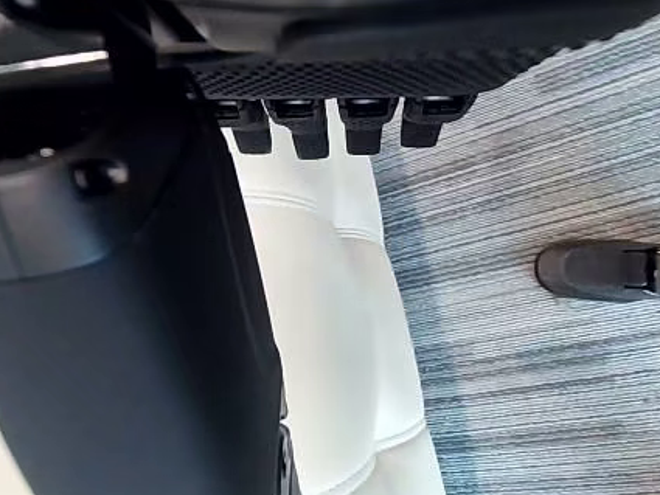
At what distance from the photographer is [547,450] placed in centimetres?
58.3

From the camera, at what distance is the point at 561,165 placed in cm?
56.6

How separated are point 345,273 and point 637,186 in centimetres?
38.3

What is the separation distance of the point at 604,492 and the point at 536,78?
49.2 centimetres

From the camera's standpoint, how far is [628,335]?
1.817 ft

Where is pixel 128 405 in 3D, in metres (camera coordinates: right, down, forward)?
(-0.022, 0.017, 0.052)

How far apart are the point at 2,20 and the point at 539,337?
0.626 m

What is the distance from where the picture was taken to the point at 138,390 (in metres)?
0.051

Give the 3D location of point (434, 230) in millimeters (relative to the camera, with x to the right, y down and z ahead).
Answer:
(137, -23, 623)

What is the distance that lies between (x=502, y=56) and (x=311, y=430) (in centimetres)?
27.2

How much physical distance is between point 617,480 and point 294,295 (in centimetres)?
48.7

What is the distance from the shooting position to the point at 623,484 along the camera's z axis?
1.824 feet

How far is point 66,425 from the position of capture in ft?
0.171

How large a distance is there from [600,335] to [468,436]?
201mm

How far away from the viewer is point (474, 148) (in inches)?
23.77

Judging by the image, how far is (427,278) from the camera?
0.625 m

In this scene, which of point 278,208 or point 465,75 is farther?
point 278,208

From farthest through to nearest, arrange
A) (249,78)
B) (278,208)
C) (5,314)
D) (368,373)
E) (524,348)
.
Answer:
(524,348), (368,373), (278,208), (249,78), (5,314)

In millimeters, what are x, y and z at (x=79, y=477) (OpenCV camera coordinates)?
(-30, 28, 57)

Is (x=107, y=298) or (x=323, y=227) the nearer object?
(x=107, y=298)

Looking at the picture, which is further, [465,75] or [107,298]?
[465,75]

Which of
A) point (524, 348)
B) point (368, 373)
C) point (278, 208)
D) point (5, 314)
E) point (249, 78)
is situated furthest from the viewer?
point (524, 348)

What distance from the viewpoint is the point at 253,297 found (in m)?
0.070
